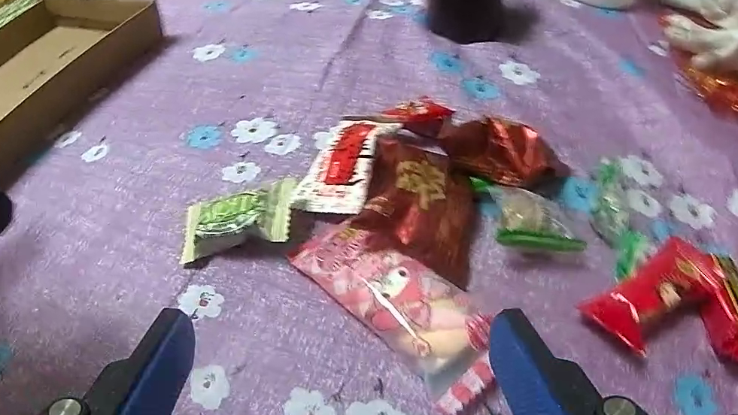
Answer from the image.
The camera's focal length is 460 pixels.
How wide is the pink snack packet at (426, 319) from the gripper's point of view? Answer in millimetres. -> 32 millimetres
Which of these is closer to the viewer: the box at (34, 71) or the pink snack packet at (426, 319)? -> the pink snack packet
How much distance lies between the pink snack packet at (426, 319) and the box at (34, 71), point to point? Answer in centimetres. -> 40.8 centimetres
